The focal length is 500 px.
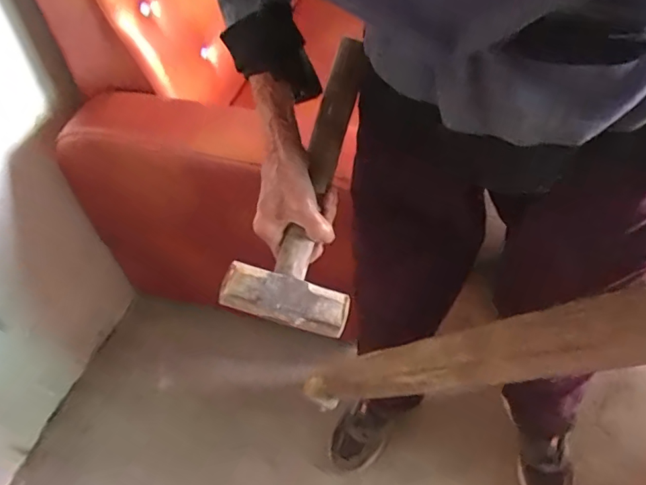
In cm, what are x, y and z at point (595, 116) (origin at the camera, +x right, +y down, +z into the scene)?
(21.8, -10.1, 39.4)

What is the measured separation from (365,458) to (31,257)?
75.9 centimetres

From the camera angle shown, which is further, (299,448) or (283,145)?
(299,448)

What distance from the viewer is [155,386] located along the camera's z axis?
1.121 metres

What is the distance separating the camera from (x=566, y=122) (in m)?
0.402

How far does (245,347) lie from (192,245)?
284 millimetres

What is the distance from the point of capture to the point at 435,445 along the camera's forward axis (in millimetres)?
1034

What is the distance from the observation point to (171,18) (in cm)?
89.5

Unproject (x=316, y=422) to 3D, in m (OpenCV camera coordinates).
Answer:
(-0.015, 0.400, 1.104)

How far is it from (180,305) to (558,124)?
3.393 ft

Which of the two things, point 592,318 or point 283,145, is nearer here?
point 592,318

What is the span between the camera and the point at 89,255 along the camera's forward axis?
3.613ft

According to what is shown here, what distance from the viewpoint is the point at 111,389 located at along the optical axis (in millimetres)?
1117

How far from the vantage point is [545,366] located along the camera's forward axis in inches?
17.26

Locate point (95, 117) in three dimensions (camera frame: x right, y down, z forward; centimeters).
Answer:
(-39.6, -21.8, 88.0)

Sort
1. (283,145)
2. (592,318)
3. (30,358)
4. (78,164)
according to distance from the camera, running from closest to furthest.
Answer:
1. (592,318)
2. (283,145)
3. (78,164)
4. (30,358)

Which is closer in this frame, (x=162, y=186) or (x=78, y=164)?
(x=78, y=164)

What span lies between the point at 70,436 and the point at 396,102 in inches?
37.47

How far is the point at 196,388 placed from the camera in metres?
1.128

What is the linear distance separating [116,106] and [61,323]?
19.04 inches

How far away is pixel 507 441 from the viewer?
100.6cm

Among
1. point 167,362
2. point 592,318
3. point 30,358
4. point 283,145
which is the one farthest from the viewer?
point 167,362

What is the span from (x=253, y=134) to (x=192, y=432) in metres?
0.709
